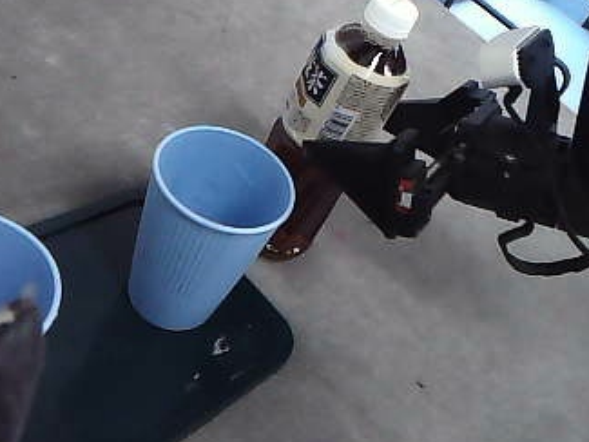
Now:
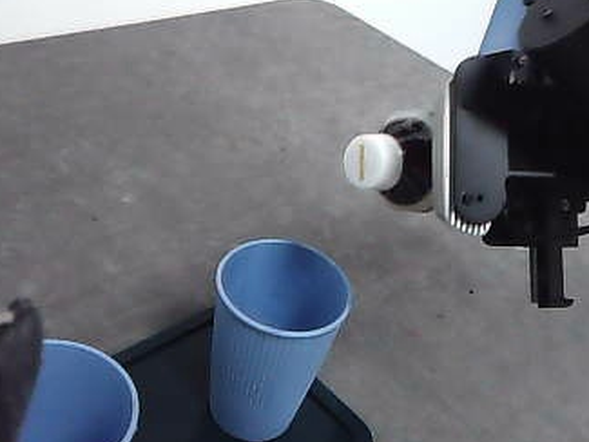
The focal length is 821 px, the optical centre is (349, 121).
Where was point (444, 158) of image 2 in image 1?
moved
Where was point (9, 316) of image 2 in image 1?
on the gripper
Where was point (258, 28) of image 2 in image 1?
out of view
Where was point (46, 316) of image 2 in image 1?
out of view
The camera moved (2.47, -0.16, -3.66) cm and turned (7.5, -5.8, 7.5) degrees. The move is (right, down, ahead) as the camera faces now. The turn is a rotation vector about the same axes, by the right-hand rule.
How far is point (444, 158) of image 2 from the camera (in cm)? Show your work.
In image 1: it moved, so can't triangulate
Estimated depth ≈ 37.7 cm
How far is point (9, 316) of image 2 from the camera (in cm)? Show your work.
In image 1: it moves with the camera, so can't triangulate
Estimated depth ≈ 11.4 cm
